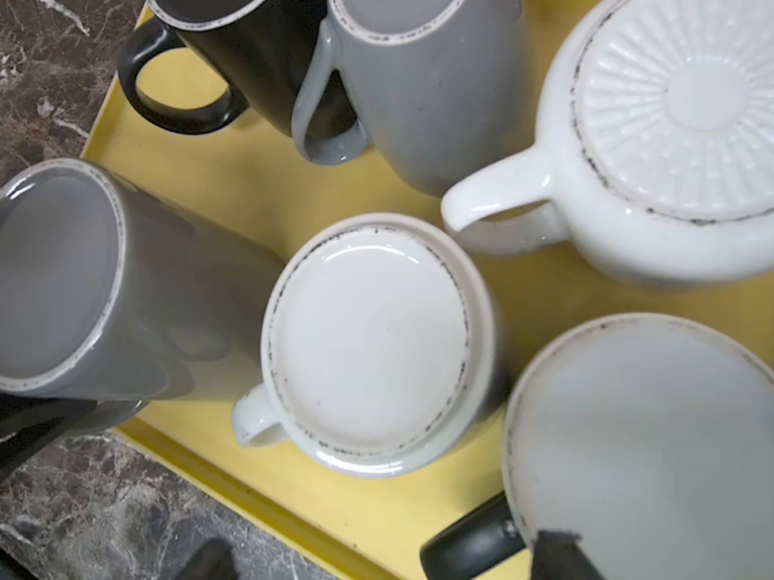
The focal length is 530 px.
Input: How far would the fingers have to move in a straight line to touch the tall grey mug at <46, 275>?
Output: Roughly 6.0 inches
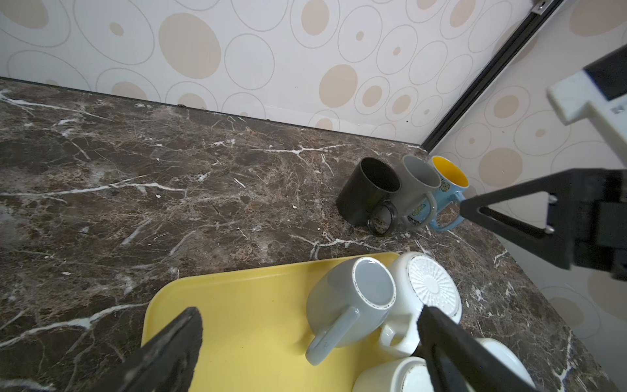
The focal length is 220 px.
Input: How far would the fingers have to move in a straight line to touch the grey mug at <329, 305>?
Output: Roughly 6.4 inches
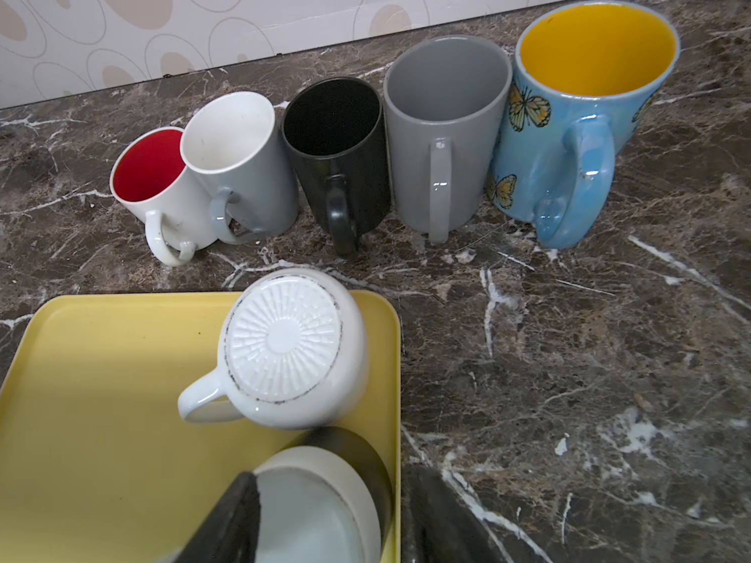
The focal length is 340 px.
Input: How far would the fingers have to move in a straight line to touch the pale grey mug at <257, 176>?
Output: Roughly 8.8 inches
